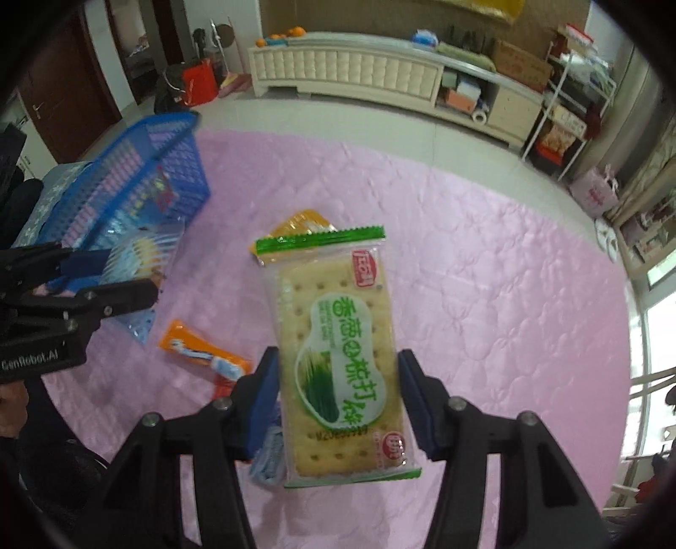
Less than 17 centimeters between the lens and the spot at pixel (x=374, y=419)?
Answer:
yes
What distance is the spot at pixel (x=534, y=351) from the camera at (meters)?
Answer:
0.236 meters
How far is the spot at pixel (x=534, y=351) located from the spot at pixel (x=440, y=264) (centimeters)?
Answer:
16.2 centimeters
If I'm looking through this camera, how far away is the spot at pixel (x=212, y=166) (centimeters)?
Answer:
35.6 centimeters
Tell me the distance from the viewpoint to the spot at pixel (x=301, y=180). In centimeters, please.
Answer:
33.7 centimeters
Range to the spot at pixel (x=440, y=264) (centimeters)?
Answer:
28.3 centimeters
